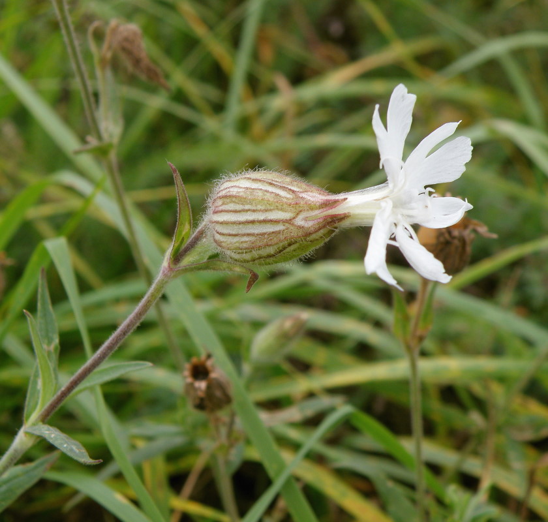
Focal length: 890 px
At full length, the striped calyx @ (270, 217) measures close to 0.02 m.
Comparing the striped calyx @ (270, 217) with the thin green stem @ (415, 394), the nearer to the camera is the striped calyx.
The range from the camera to the lance-shaped leaf @ (42, 365) is 0.14 m.
The white flower @ (410, 192) sits 0.13 m from the camera.
